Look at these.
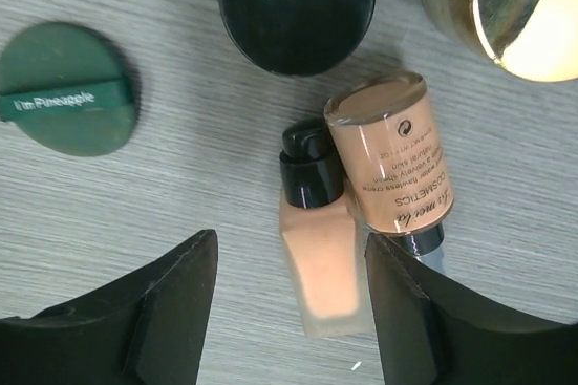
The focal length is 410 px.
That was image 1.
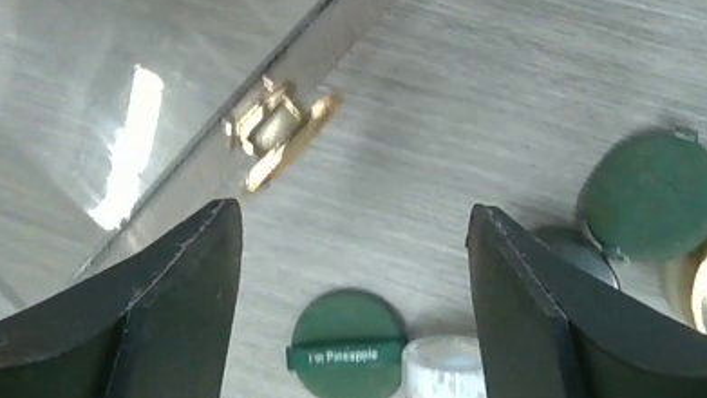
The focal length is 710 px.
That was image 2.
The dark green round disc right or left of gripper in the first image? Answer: left
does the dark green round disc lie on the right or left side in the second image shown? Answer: right
